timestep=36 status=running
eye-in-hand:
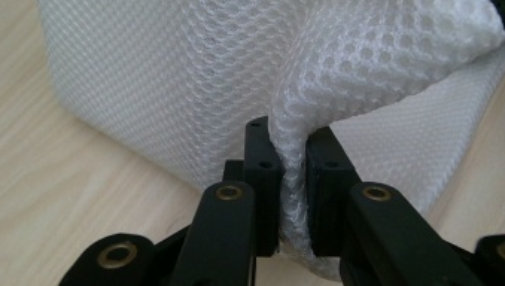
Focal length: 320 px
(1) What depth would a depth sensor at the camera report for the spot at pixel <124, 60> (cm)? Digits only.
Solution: 14.3
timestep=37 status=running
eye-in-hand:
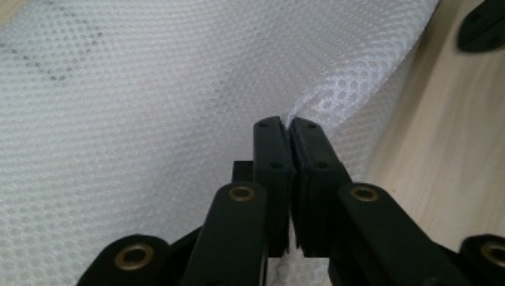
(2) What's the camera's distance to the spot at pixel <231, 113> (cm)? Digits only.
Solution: 15.7
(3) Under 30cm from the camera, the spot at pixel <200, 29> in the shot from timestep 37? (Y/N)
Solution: Y
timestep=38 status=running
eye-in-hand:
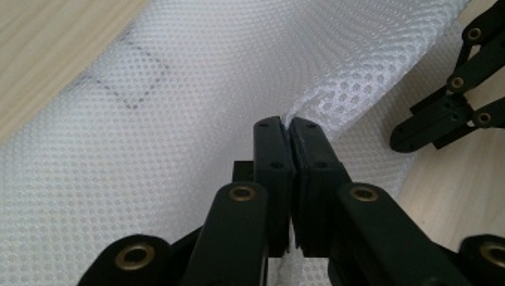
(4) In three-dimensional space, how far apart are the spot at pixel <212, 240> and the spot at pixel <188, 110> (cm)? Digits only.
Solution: 13.7
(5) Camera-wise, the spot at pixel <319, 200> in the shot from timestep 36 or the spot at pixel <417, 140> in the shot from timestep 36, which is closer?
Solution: spot at pixel <319, 200> in the shot from timestep 36
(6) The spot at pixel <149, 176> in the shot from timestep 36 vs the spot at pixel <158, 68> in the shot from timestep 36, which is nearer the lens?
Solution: spot at pixel <158, 68> in the shot from timestep 36
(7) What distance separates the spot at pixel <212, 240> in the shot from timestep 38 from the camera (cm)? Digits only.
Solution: 6.1
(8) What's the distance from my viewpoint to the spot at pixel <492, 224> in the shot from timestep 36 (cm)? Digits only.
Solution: 15.7
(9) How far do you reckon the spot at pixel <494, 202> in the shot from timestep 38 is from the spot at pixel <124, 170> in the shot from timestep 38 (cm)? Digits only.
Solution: 21.1
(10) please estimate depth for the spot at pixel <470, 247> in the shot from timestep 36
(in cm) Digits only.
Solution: 15.3
